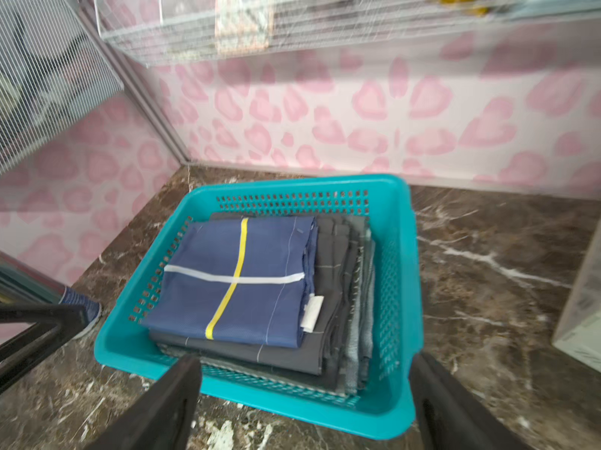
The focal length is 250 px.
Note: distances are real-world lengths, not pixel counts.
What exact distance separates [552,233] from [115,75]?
2.544ft

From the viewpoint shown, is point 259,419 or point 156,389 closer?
point 156,389

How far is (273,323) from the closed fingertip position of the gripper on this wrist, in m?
0.190

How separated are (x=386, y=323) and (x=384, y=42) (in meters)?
0.348

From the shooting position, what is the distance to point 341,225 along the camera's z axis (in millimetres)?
335

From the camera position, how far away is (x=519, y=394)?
0.821 feet

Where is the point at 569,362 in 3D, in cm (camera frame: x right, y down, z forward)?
(27.4, 13.0, 25.4)

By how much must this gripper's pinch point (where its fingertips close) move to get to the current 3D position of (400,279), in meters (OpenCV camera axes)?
(0.098, 0.000, 0.155)

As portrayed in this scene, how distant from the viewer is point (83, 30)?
45.8 cm

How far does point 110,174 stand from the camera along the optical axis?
24.15 inches

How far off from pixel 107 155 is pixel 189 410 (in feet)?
2.295

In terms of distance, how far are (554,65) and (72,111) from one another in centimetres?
72.3

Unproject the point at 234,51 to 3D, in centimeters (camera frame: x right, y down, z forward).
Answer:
(-8.0, -19.8, 31.0)

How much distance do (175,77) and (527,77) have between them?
62.6 centimetres

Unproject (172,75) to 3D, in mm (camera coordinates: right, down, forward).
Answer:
(-282, -309, 559)

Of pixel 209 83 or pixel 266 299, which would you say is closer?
pixel 266 299

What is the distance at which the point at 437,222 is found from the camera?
39.1 cm

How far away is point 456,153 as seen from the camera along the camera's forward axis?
0.421m

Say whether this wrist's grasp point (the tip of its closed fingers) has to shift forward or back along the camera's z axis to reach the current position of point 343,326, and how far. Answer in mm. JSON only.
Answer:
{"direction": "forward", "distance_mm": 180}

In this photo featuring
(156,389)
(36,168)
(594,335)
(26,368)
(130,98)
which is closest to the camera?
(156,389)

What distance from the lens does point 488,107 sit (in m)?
0.355

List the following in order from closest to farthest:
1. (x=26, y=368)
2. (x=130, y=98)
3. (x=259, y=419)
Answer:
(x=26, y=368) < (x=259, y=419) < (x=130, y=98)

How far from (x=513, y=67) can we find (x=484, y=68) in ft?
0.101

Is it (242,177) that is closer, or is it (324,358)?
(324,358)

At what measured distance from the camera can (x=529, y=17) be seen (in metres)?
0.183

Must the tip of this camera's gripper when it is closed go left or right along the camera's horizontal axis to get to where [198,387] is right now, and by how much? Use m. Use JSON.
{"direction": "left", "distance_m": 0.038}

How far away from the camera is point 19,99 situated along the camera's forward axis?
1.307 feet
